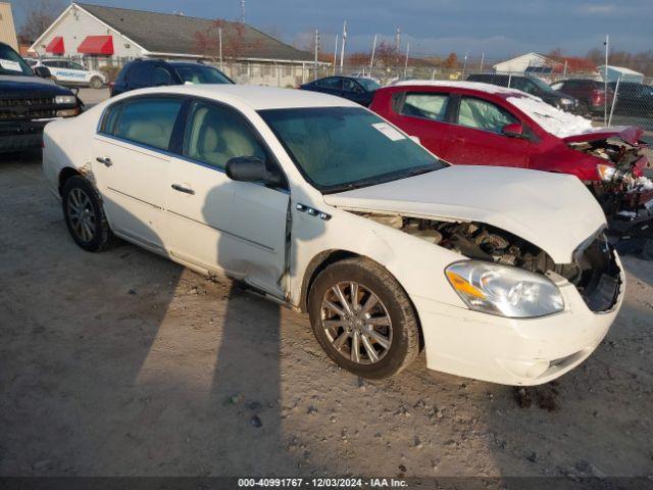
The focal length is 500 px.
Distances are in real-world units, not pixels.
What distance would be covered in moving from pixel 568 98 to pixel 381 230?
15.5 m

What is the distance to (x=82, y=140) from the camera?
14.9ft

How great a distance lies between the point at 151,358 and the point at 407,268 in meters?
1.74

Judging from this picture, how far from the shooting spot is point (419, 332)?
2822 mm

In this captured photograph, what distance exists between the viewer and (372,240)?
9.29 ft

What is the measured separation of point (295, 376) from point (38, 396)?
1453 millimetres

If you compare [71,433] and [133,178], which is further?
[133,178]

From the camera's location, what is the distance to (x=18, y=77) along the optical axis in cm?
848

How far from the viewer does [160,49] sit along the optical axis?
1441 inches

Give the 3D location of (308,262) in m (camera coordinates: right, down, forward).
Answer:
(-0.11, 0.11, 3.16)

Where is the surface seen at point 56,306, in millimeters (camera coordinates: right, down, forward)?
(-2051, 469, 3816)

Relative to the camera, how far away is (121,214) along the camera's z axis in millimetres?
4289

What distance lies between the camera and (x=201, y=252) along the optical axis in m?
3.73

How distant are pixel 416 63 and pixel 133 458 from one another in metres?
49.7

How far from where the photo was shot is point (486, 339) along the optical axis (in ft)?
8.41

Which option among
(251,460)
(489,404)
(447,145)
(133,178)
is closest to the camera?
(251,460)

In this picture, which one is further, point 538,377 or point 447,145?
point 447,145

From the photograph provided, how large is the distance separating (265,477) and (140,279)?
2504 millimetres

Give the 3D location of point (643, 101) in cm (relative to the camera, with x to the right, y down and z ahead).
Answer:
(1245, -563, 1973)

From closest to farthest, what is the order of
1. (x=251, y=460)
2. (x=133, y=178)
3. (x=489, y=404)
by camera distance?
1. (x=251, y=460)
2. (x=489, y=404)
3. (x=133, y=178)

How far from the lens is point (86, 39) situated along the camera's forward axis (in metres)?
41.5

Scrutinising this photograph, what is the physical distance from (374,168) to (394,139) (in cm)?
61
